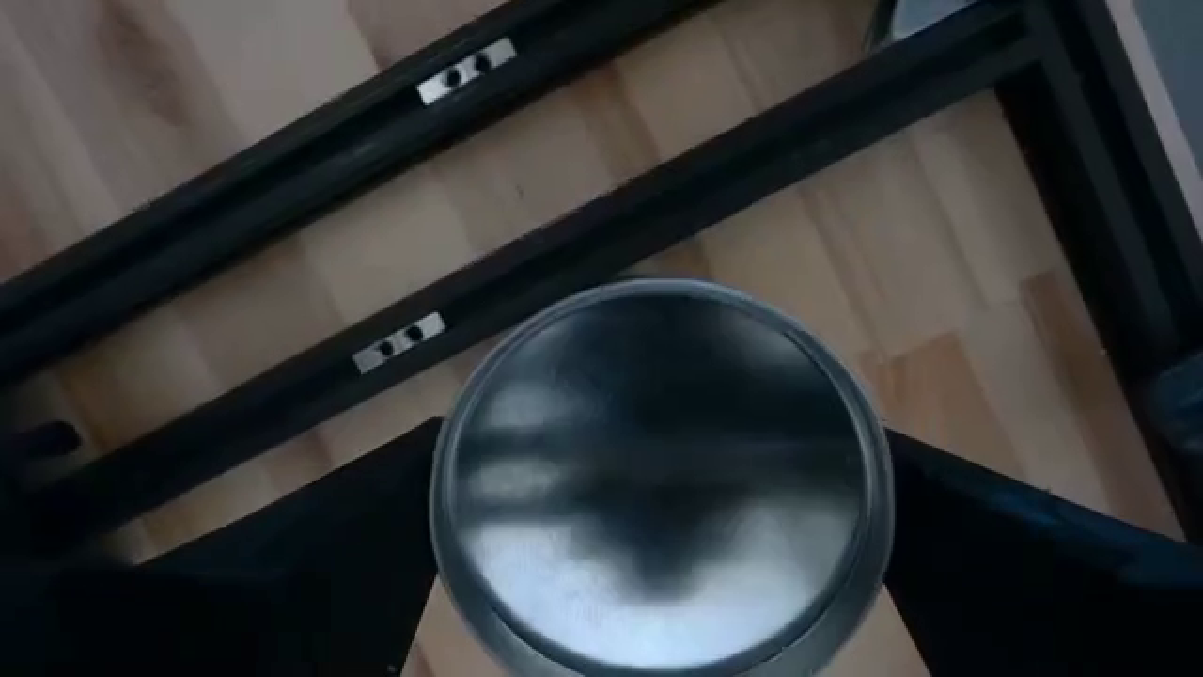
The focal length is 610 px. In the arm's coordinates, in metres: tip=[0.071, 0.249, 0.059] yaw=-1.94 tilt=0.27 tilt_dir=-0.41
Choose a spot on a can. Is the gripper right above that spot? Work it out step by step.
Can: pixel (656, 478)
Going straight down, the gripper lands at: (661, 450)
Gap right in the picture: about -0.003 m
Gap up in the picture: about 0.002 m
Picture right, in the arm's axes = (cos(yaw), sin(yaw)) = (cos(-1.94), sin(-1.94)) = (-0.361, -0.933)
Picture up, in the arm's axes = (-sin(yaw), cos(yaw)) = (0.933, -0.361)
Move = gap right * picture right + gap up * picture up = -0.003 * (-0.361, -0.933) + 0.002 * (0.933, -0.361) = (0.003, 0.002) m
Goal = tip + move = (0.071, 0.249) + (0.003, 0.002) = (0.074, 0.251) m
Length of the move = sqrt(0.003^2 + 0.002^2) = 0.004 m
Lined up (within 0.02 m)? 0.004 < 0.02, so yes
